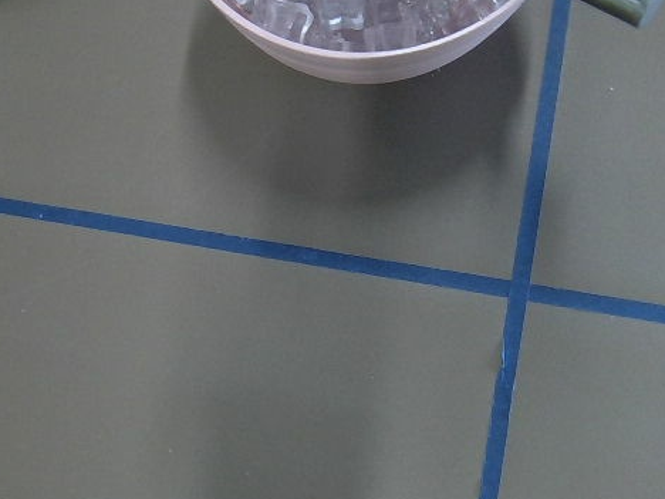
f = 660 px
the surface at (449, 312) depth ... 37cm
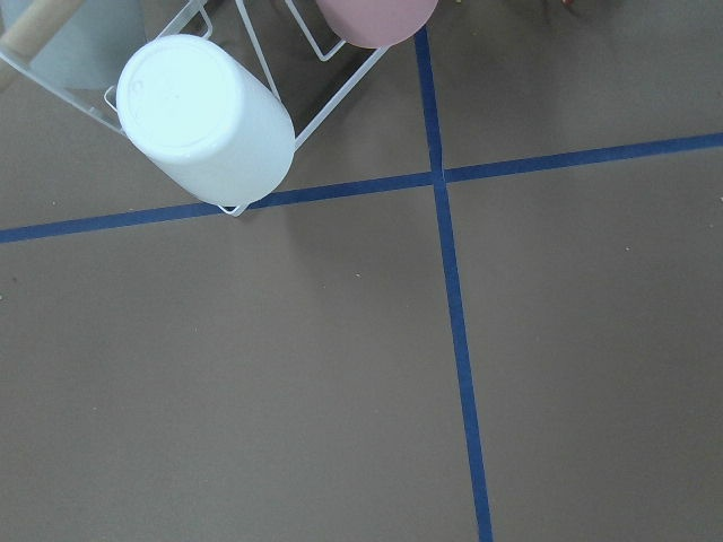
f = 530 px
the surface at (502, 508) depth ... 38cm
